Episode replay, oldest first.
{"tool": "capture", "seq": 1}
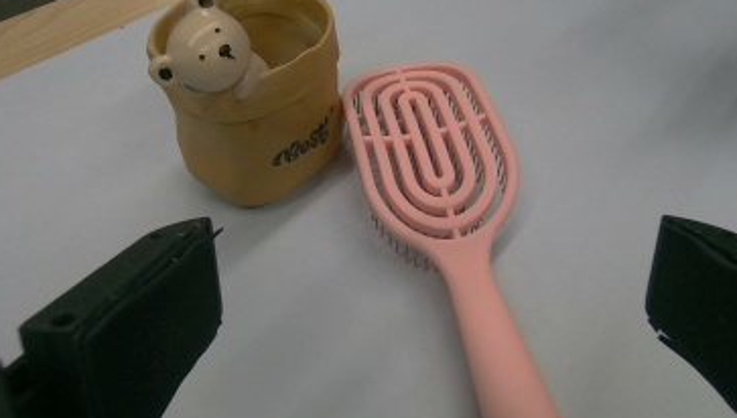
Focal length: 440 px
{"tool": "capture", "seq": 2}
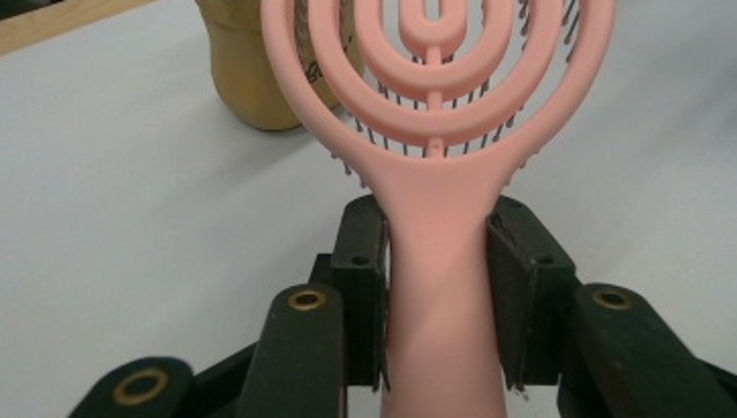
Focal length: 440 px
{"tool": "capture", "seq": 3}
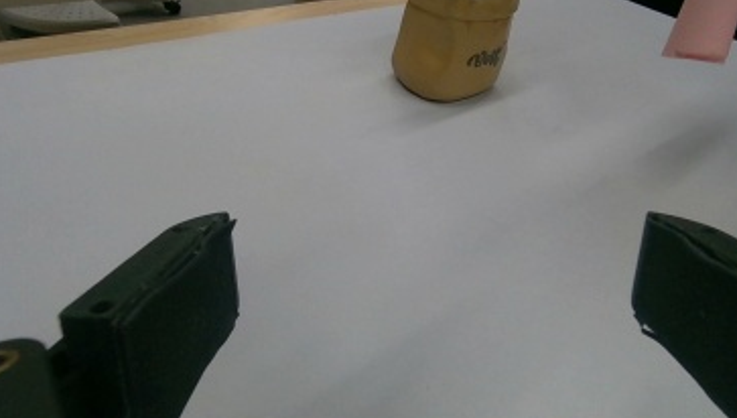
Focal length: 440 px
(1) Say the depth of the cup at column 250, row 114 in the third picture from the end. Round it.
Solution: 0.18 m
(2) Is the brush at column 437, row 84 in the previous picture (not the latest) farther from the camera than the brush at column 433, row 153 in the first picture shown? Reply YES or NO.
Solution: NO
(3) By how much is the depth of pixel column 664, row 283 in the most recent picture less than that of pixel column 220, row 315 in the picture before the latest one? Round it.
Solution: 0.10 m
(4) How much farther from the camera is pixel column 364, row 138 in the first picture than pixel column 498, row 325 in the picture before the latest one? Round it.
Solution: 0.13 m
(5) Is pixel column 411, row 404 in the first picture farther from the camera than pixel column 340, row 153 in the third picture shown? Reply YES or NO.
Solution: NO
